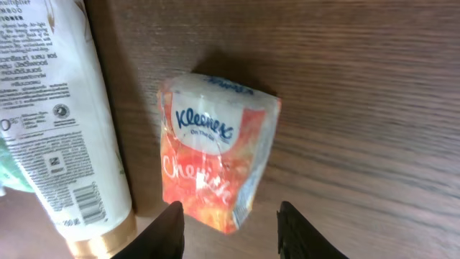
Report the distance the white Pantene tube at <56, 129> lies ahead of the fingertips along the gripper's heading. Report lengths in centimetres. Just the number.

4.4

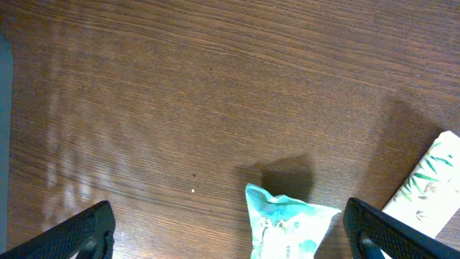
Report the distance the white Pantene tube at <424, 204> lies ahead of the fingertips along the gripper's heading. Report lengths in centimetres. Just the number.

6.8

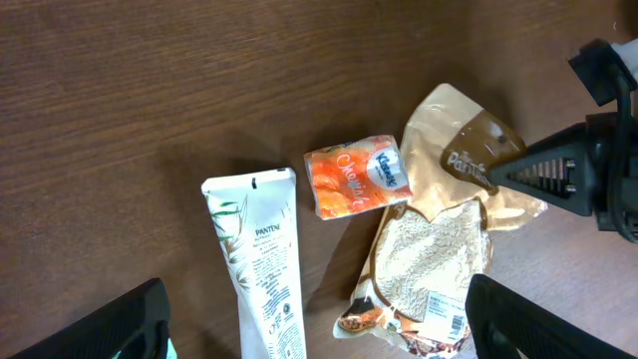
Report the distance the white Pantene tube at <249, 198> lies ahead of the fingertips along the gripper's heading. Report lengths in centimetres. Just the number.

12.4

